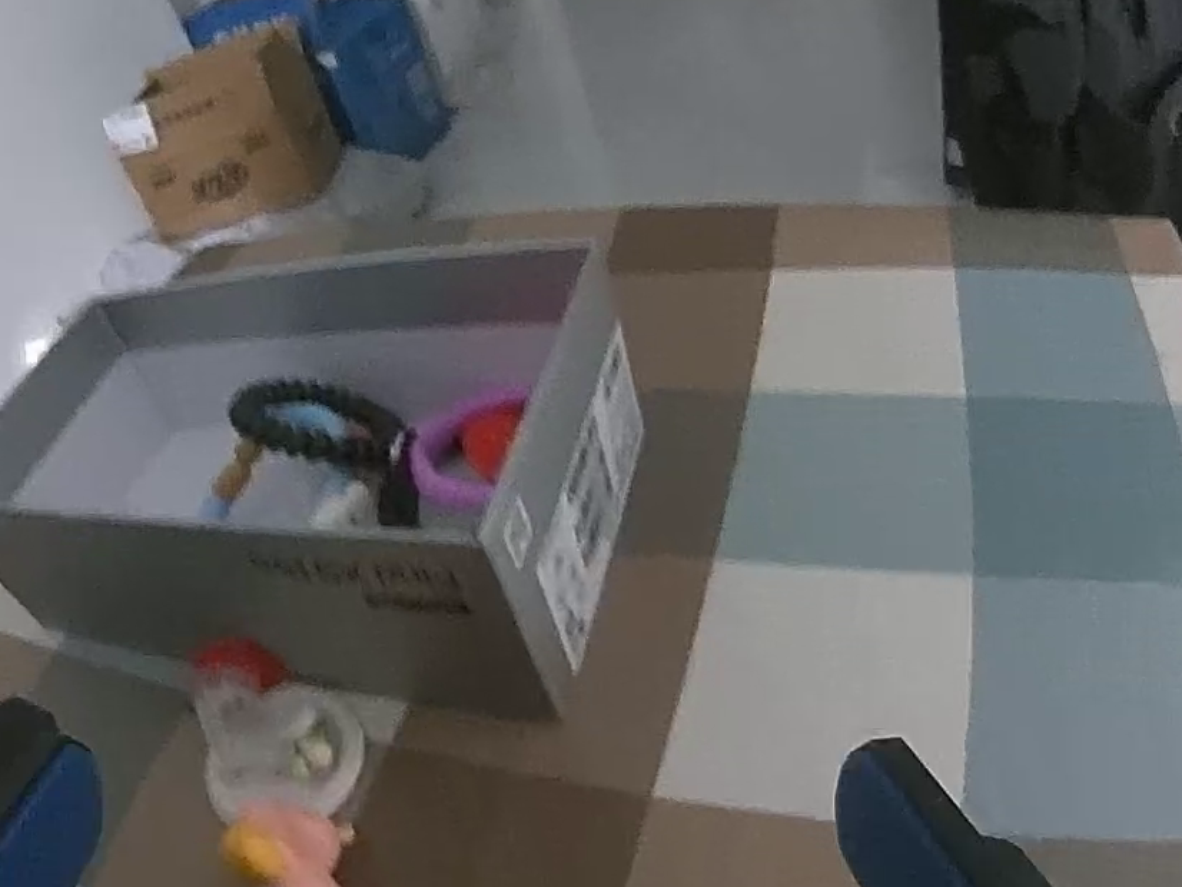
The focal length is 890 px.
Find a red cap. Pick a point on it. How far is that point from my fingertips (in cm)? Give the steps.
Where the fingertips would meet: at (481, 729), depth ≈ 12.9 cm
Red cap: at (238, 657), depth ≈ 20.8 cm
Ahead = object depth − fingertip depth = 20.8 − 12.9 = 7.9 cm
Right of the fingertips ≈ -5.9 cm
Down from the fingertips ≈ 0.5 cm
Distance = √(ahead² + right² + down²) = √(7.9² + (-5.9)² + 0.5²) = 9.9 cm
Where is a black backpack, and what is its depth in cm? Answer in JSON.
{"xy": [1096, 37], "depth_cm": 30.0}
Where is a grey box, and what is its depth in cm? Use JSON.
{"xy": [119, 541], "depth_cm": 19.2}
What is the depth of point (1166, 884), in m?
0.115
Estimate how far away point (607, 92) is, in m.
1.432
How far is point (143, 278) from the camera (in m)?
1.160
